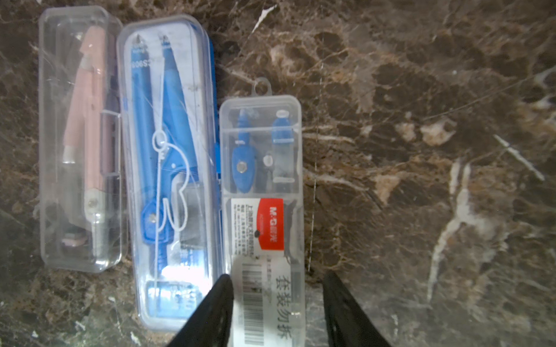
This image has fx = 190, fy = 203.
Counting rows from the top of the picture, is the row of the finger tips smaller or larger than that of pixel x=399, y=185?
larger
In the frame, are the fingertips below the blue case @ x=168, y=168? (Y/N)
Y
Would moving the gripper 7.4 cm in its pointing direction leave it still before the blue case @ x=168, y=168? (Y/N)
N
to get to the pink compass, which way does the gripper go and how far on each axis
left 11.8 cm / up 5.4 cm / forward 4.8 cm
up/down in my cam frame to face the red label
up
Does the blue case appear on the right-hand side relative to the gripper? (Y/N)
N
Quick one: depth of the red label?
9.4 cm
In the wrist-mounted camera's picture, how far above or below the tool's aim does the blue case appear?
up 4.3 cm
